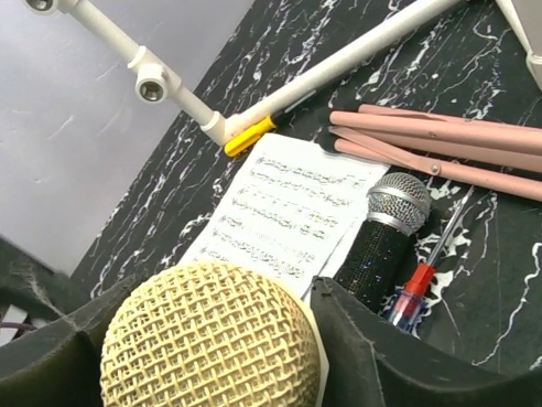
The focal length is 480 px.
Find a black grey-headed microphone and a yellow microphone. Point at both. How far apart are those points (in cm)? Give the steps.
Black grey-headed microphone: pixel (397, 196), depth ≈ 37.0 cm
Yellow microphone: pixel (216, 360), depth ≈ 9.6 cm
Offset in the image plane ≈ 13.1 cm
Depth offset = 37.0 − 9.6 = 27.4 cm
Total distance = √(offset in the image plane² + depth offset²) = √(13.1² + 27.4²) = 30.4 cm
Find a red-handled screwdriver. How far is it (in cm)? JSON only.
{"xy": [407, 308], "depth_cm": 34.5}
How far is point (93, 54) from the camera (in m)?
0.792
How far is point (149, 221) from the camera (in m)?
0.725
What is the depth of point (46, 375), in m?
0.076
